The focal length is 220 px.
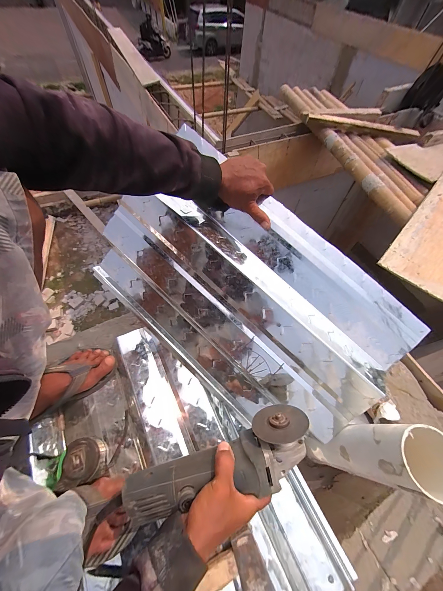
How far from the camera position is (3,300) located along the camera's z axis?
9.18 inches

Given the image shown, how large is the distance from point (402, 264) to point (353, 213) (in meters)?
1.301

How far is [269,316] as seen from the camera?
1.317 feet

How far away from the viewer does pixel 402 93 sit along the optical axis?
1.354 m

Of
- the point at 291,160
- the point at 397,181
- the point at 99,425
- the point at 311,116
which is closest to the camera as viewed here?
the point at 99,425

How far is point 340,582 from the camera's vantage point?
0.386 meters

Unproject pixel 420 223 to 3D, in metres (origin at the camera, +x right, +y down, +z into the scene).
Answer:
(0.654, -0.235, 0.726)

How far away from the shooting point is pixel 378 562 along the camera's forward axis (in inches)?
15.77

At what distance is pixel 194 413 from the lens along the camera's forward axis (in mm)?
466

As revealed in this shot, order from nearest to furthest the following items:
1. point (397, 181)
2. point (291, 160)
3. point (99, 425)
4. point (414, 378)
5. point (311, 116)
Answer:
point (99, 425) → point (414, 378) → point (397, 181) → point (311, 116) → point (291, 160)

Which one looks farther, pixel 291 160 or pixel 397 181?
pixel 291 160

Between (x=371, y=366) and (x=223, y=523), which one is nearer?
(x=223, y=523)

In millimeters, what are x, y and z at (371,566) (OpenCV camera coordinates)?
(269, 486, 397)

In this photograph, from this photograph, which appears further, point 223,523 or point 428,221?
point 428,221

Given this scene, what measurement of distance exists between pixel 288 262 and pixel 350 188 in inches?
63.46

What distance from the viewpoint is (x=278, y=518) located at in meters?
0.421

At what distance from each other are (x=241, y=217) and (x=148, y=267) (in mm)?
212

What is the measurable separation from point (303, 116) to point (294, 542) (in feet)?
5.087

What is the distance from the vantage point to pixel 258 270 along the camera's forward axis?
1.360 feet

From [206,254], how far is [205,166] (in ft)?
0.467

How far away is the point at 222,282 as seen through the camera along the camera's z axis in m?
0.417

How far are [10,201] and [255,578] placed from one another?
59.9 cm

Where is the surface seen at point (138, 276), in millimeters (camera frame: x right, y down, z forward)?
(-195, -44, 521)
